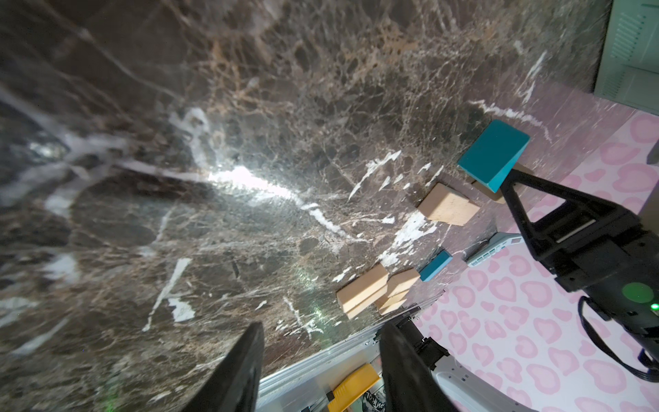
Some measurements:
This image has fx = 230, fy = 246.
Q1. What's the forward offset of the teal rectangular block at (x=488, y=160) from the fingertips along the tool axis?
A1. 0.115 m.

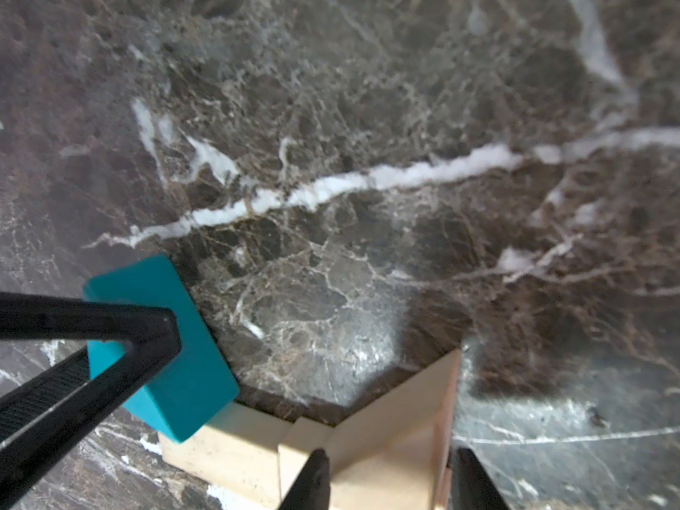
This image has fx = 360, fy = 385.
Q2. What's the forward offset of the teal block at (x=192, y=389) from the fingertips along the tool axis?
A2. 0.034 m.

